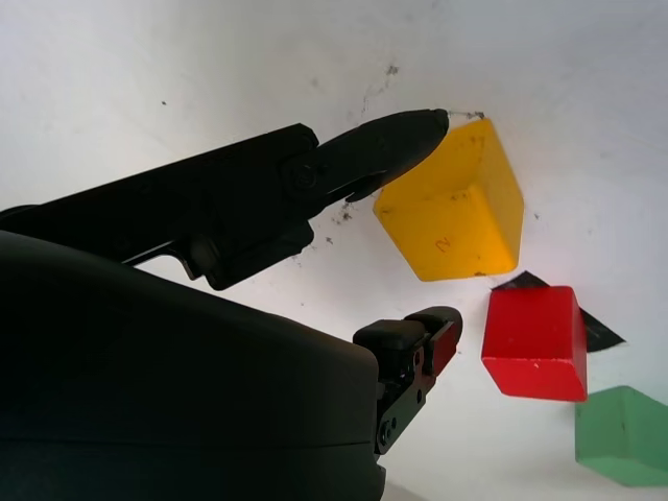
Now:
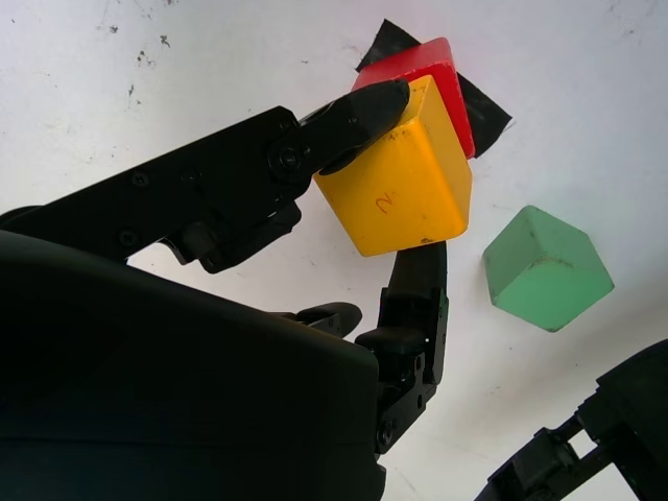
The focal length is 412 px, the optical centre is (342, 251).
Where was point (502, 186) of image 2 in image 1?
[604, 371]
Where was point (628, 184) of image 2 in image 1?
out of view
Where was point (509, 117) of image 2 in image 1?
[623, 340]
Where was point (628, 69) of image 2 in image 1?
out of view
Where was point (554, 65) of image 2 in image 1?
out of view
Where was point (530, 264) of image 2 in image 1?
[617, 456]
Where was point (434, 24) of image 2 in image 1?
[570, 282]
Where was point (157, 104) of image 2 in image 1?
[314, 268]
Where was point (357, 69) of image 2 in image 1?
[493, 289]
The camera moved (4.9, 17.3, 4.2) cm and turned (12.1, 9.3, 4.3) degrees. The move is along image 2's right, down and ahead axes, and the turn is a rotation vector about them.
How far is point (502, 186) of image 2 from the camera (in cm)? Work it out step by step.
Same point in image 1: (604, 371)
Lens distortion: small
Corrected for the turn = (604, 371) rotated by (-12.1, -9.3, -4.3) degrees = (545, 439)
Disparity in y = 439 - 186 = 253 px
Pixels from centre = 439 - 251 = 188 px
Depth = (focal length * move down - pixels from centre * move ahead) / disparity = (412 * 17.3 - 188 * 4.2) / 253 = (7127.6 - 789.6) / 253 = 6338 / 253 = 25.1 cm
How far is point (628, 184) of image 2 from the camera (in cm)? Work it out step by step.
Same point in image 1: out of view, so can't triangulate
Depth by eye: about 23.4 cm
